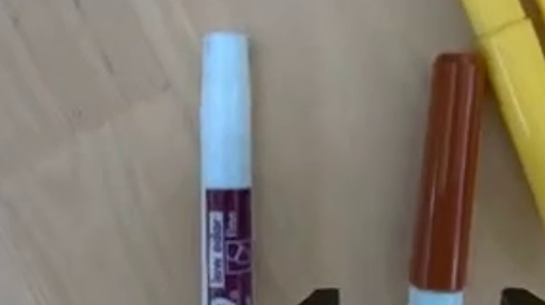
<question>What's the actual width across the maroon cap, in mm? Leave out the unit.</question>
<answer>10</answer>
<question>Need to know how long the maroon cap is before moving on. (in mm) Leave out the unit.</question>
<answer>45</answer>
